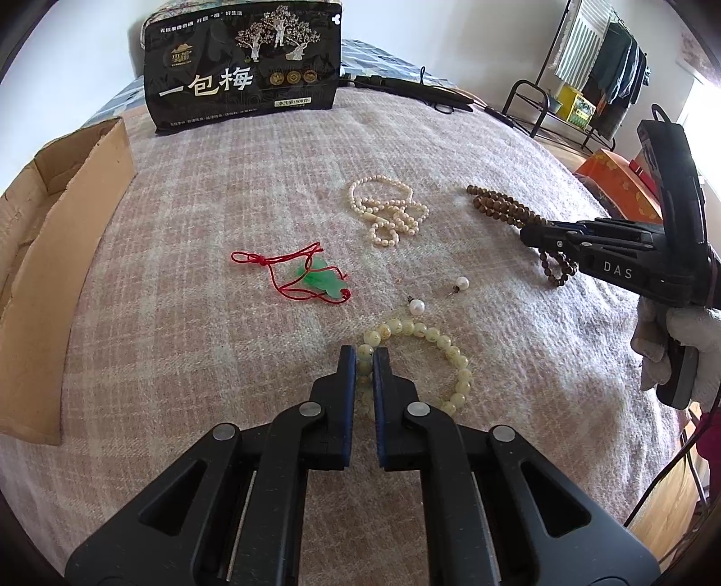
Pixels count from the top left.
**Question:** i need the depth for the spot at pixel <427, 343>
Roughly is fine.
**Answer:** About 14 centimeters.

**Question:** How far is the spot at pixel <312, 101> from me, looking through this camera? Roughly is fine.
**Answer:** About 29 centimeters.

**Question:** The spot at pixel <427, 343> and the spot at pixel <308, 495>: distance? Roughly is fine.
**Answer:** About 10 centimeters.

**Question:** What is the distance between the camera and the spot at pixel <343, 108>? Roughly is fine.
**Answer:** About 32 centimeters.

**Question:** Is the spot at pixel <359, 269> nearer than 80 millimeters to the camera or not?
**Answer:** No.

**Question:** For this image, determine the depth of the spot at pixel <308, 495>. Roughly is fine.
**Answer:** About 9 centimeters.

